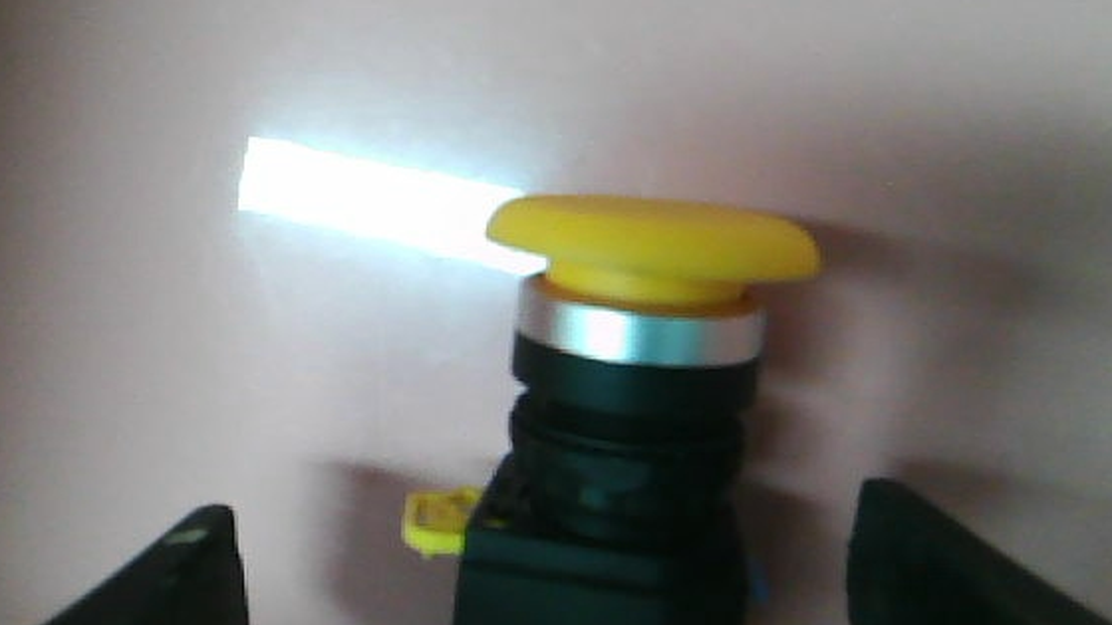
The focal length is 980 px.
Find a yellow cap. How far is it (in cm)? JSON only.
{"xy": [618, 250], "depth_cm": 10.7}
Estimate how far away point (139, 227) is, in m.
0.147
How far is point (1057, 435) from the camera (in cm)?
13.6
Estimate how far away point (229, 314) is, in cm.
14.7
